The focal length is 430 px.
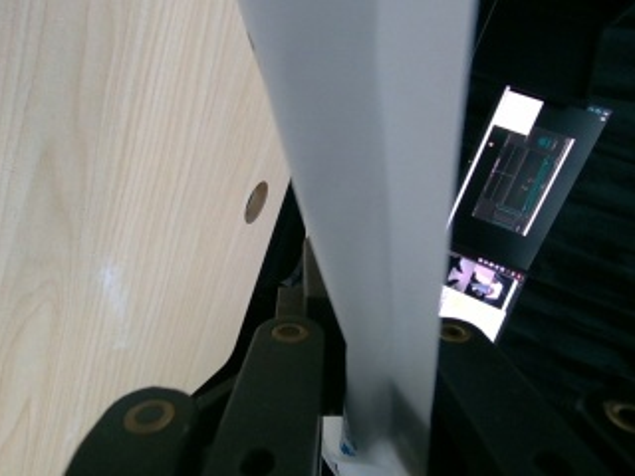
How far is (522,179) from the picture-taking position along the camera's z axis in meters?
1.219

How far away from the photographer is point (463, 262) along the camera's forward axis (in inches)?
51.50

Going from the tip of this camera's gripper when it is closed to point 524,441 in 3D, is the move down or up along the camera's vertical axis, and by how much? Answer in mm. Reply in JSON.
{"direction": "down", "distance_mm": 19}

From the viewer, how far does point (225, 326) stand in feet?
1.734

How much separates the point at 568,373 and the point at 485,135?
3.414 feet

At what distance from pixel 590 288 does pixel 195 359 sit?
1.556 metres

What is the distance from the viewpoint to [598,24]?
3.699 ft

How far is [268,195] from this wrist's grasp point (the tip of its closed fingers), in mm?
391

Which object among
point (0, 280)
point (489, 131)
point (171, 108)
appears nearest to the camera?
point (0, 280)

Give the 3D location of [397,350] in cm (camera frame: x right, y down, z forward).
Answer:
(1.3, 1.8, 6.9)

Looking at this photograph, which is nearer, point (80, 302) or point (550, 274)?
point (80, 302)

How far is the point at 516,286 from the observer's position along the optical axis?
1301 mm

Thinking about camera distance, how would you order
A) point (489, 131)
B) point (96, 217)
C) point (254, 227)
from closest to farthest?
1. point (96, 217)
2. point (254, 227)
3. point (489, 131)

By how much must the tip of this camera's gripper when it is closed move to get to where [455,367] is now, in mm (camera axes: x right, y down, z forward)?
(15, 14, -44)

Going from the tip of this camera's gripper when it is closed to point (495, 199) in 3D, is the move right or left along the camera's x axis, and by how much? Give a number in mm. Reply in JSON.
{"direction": "right", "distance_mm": 504}

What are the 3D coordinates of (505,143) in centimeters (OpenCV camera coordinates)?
(51.8, -26.1, 120.0)

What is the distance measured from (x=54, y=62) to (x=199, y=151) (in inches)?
5.49

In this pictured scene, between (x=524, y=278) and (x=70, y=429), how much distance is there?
1.261 metres

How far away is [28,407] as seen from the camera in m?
0.258

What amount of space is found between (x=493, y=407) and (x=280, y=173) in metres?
0.458

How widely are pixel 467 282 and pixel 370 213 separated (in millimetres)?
1338

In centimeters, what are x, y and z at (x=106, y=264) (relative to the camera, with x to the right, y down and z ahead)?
(-13.5, 1.7, 27.3)

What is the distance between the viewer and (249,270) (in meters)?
0.531

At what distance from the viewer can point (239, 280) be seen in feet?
1.675

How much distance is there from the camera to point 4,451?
0.253 metres

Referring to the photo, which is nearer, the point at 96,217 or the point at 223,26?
the point at 96,217

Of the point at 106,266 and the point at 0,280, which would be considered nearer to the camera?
the point at 0,280
